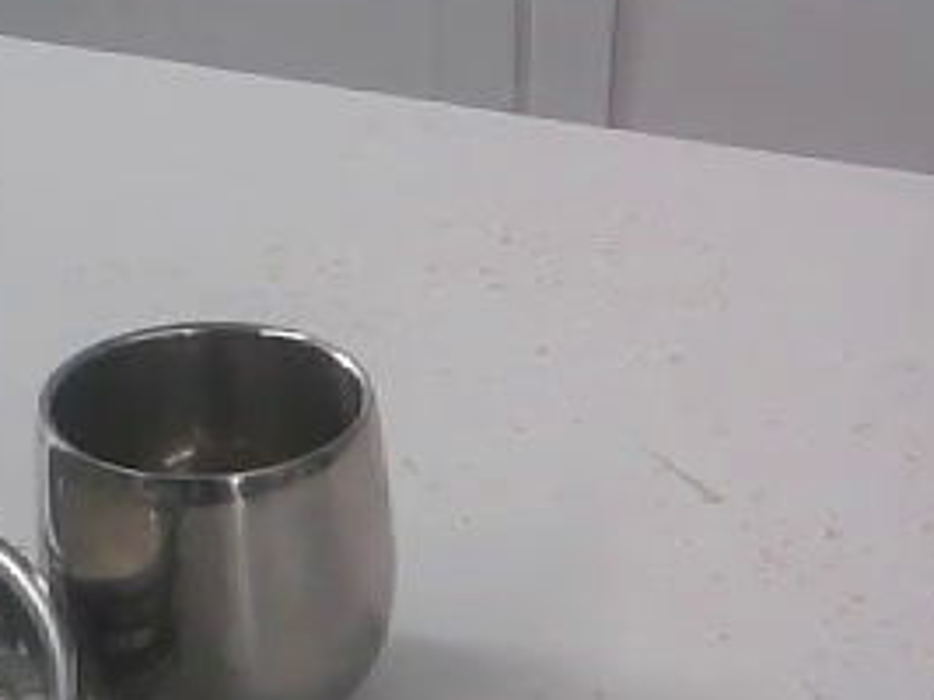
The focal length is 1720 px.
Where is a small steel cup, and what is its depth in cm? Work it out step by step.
Pixel: (211, 505)
Opposite edges: (43, 549), (388, 522)
Size in the image = sqrt((388 - 43)^2 + (549 - 522)^2) = 346 px
Actual size: about 7.5 cm
Distance = focal length * actual size / size in the image = 1720 * 7.5 / 346 = 37.3 cm
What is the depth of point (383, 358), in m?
0.571
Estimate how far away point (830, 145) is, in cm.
109.6
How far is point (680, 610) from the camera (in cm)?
46.7
